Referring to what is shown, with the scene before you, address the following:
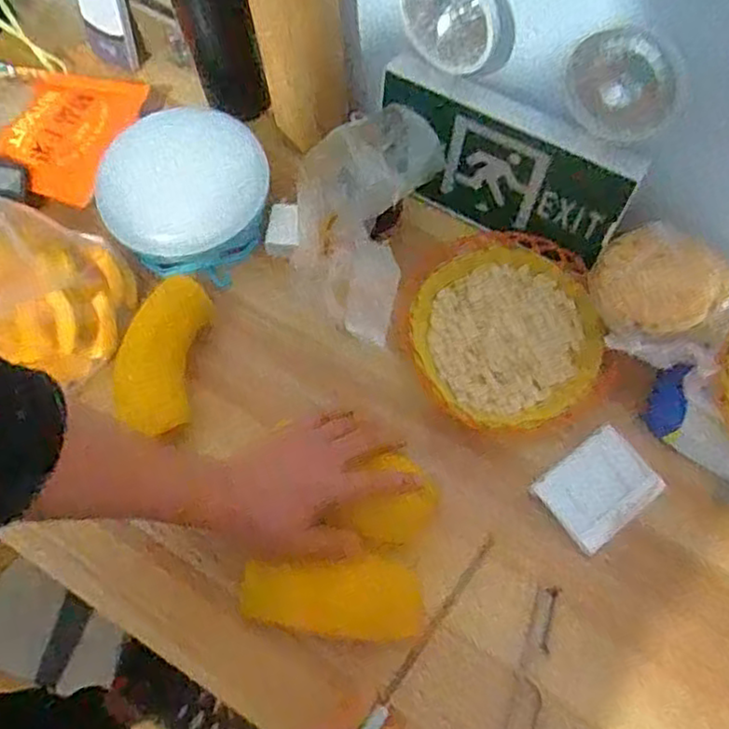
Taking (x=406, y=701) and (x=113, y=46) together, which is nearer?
(x=406, y=701)

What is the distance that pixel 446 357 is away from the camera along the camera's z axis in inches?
26.73

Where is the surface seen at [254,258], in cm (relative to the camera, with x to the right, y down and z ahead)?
(-12.0, -11.6, 74.8)

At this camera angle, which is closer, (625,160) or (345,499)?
(345,499)

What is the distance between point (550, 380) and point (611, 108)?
249mm

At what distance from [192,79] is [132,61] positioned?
0.085 metres

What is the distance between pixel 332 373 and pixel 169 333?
6.74 inches

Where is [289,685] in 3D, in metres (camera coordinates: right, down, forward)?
(-0.066, 0.284, 0.603)

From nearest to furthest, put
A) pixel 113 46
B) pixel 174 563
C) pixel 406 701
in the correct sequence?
pixel 406 701, pixel 174 563, pixel 113 46

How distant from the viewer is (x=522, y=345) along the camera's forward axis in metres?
0.681

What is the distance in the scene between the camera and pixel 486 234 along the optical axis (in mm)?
725

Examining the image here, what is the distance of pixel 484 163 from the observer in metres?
0.693

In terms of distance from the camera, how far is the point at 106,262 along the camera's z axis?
72.7cm

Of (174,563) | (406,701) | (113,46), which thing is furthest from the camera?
(113,46)

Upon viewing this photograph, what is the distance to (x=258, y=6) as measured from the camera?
0.642 meters

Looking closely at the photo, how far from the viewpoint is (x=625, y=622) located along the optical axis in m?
0.596

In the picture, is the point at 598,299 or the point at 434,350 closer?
the point at 598,299

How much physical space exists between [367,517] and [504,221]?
344mm

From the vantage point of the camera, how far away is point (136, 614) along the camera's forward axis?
24.81 inches

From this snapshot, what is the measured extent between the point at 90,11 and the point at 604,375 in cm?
74.4

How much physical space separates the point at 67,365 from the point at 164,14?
0.439m

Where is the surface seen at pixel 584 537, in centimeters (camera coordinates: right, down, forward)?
(19.9, 15.6, 61.5)

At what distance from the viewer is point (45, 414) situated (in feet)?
1.367
